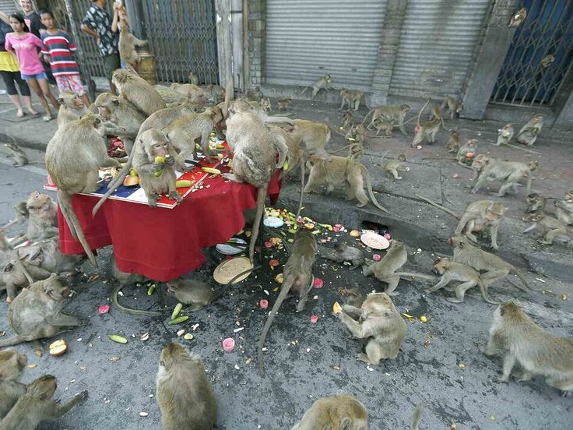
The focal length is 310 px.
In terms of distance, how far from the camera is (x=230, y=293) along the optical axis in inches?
163

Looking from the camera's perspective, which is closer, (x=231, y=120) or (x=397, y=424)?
(x=397, y=424)

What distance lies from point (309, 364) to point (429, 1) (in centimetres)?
996

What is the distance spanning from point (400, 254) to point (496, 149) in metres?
5.89

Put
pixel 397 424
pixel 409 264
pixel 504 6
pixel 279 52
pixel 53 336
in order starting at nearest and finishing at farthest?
pixel 397 424 → pixel 53 336 → pixel 409 264 → pixel 504 6 → pixel 279 52

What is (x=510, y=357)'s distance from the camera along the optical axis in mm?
3159

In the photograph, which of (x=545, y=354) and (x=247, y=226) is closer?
(x=545, y=354)

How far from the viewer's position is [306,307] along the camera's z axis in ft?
13.2

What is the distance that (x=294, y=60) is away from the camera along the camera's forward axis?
11.0 metres

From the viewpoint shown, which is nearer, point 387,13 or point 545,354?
point 545,354

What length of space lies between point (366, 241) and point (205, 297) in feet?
8.98

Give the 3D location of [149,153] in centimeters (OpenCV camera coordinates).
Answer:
(-128, -58, 285)

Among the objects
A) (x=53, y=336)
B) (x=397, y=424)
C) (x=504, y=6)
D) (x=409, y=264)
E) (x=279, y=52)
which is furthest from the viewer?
(x=279, y=52)

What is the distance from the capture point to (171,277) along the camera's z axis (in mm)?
3238

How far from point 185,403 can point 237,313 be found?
4.89 ft

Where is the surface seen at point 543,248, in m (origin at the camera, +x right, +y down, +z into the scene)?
(3.86, 0.51, 4.70)

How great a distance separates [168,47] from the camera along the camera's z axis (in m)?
11.8

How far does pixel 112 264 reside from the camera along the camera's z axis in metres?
4.15

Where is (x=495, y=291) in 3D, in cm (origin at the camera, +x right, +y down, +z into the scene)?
(292, 107, 435)

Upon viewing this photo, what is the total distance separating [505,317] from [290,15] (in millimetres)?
10659

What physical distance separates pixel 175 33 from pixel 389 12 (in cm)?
764

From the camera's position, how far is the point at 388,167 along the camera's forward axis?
632 centimetres

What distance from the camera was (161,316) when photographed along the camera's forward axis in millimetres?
3778
